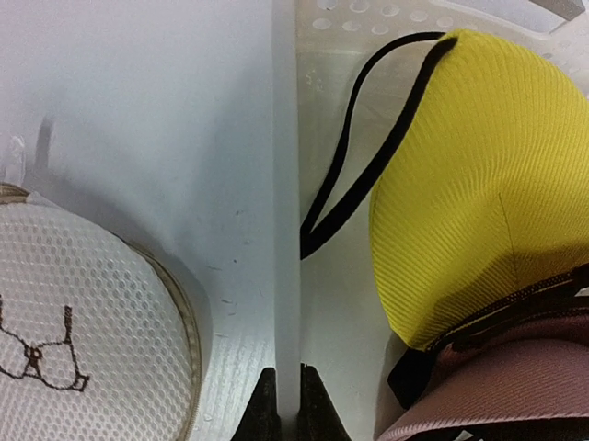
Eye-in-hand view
Depth of the point at [431, 145] from the viewer? Answer: approximately 10.5 cm
How far is the point at [141, 204] away from the point at [47, 313]? Answer: approximately 7.0 cm
How far are the point at [530, 269] and the point at [452, 100] from each other? Answer: approximately 9.8 cm
What depth does the camera see the point at [47, 313] at? Answer: approximately 10.3 cm
